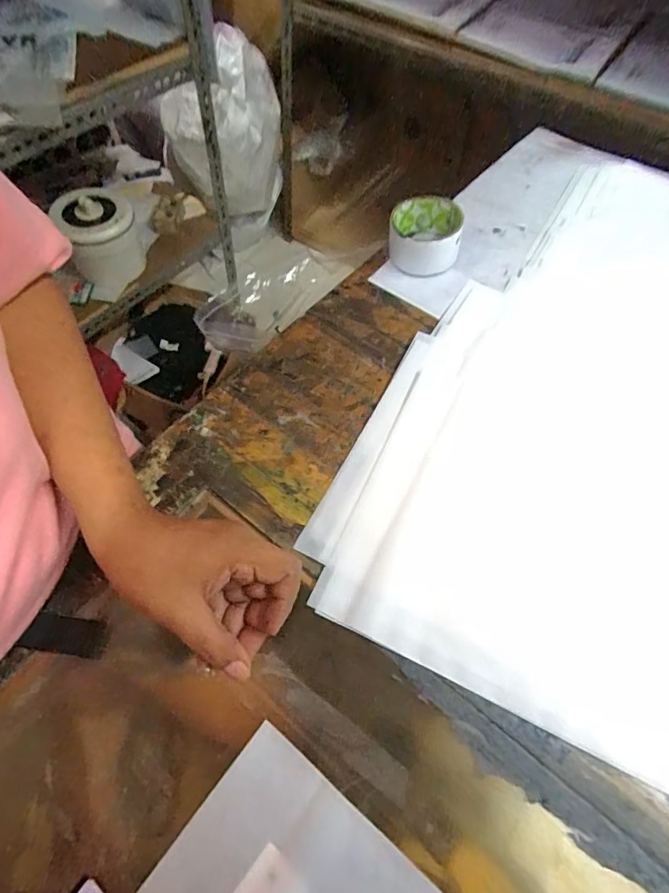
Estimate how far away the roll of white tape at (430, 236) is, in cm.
52.3
